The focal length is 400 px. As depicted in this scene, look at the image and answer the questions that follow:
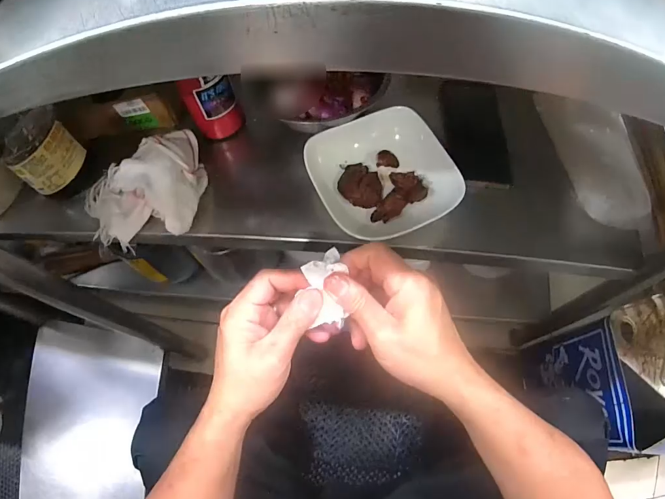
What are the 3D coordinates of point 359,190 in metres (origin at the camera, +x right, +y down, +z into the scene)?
(0.029, -0.065, 0.436)

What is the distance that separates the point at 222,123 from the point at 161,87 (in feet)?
0.320

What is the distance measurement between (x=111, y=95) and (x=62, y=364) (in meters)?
0.625

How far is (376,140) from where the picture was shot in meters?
0.455

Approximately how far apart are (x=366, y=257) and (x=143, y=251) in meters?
0.520

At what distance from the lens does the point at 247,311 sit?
0.305 meters

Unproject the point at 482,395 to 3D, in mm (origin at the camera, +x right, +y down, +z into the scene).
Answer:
(117, 109, 279)

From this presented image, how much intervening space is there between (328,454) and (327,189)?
0.621 m

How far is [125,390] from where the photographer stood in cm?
75.4

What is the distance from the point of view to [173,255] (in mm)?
702

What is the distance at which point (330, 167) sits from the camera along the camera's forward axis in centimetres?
45.8

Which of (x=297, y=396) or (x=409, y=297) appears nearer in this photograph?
(x=409, y=297)

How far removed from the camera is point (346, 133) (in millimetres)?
449

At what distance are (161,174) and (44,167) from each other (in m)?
0.187

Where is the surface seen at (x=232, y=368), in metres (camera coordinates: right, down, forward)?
(-0.076, 0.090, 0.290)

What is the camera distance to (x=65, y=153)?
1.436ft

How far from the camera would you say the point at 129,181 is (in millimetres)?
452

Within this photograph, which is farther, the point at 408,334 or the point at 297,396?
the point at 297,396

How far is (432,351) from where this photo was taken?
284 millimetres

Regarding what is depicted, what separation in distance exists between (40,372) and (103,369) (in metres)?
0.162
